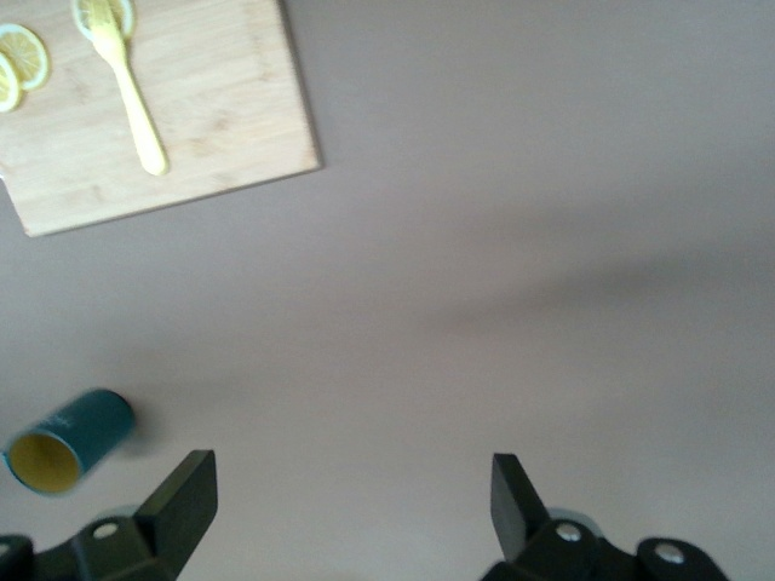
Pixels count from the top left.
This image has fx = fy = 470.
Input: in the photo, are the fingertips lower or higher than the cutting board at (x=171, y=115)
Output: Lower
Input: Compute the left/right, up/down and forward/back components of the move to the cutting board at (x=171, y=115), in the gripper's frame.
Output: Left 0.200m, then up 0.197m, then forward 0.316m
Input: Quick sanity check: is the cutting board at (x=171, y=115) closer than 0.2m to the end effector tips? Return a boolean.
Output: False
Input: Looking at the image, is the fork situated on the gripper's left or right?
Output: Left
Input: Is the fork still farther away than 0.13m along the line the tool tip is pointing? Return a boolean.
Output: True
